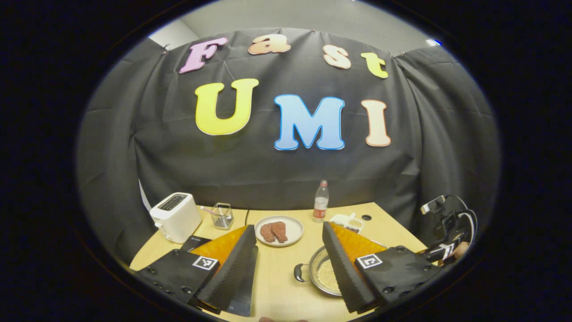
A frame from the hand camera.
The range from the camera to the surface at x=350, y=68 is 58.1 centimetres.
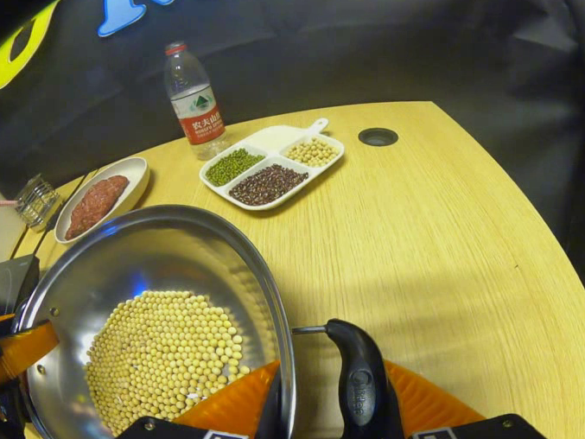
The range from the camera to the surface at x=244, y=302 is 18.9 centimetres.
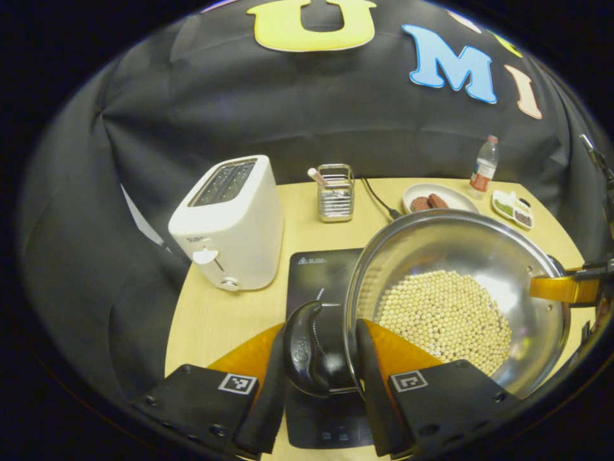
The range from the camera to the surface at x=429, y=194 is 46.7 centimetres.
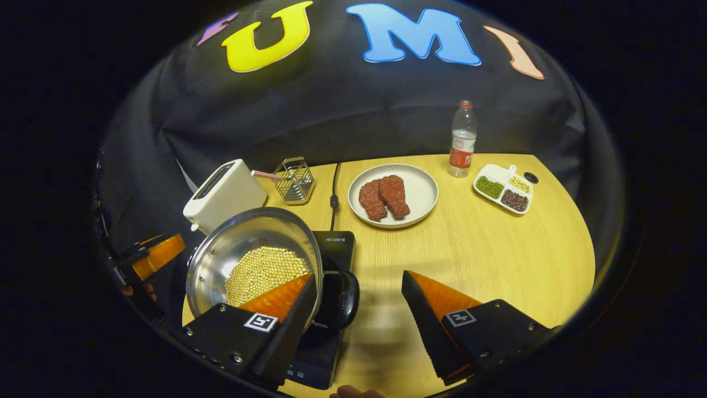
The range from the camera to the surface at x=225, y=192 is 34.2 centimetres.
